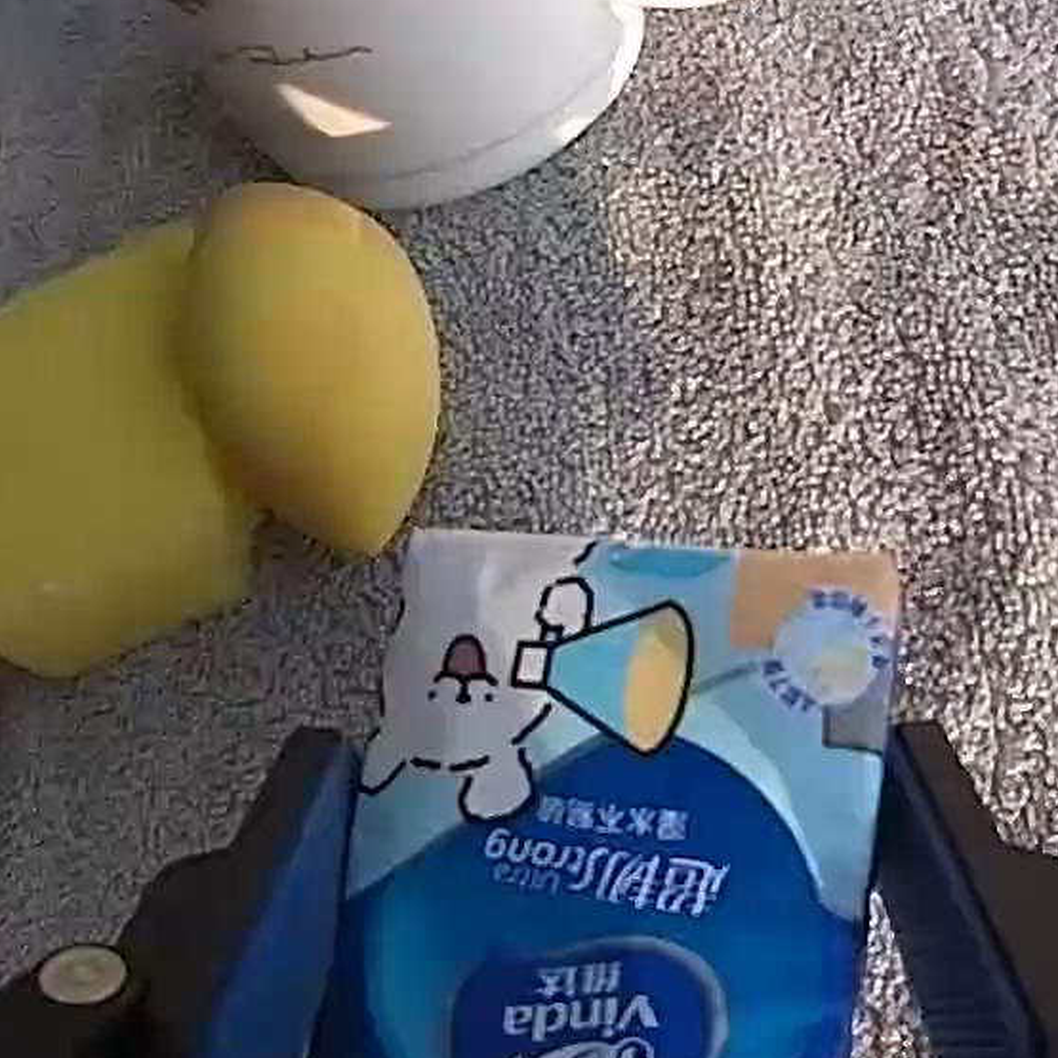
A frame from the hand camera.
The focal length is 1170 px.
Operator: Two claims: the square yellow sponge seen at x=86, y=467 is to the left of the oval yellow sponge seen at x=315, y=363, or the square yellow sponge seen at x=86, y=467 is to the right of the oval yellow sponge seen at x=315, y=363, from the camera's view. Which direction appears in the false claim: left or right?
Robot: right
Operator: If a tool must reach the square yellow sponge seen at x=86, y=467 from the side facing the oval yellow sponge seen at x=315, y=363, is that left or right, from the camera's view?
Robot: right
